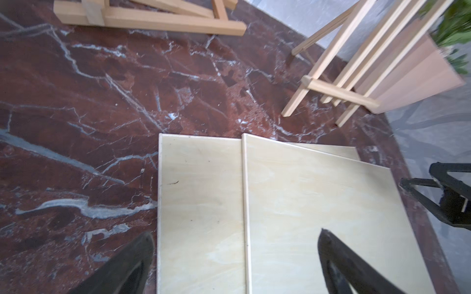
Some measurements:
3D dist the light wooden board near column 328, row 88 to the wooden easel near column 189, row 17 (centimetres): 25.7
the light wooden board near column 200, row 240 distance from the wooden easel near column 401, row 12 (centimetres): 41.2
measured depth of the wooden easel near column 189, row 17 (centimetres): 27.0
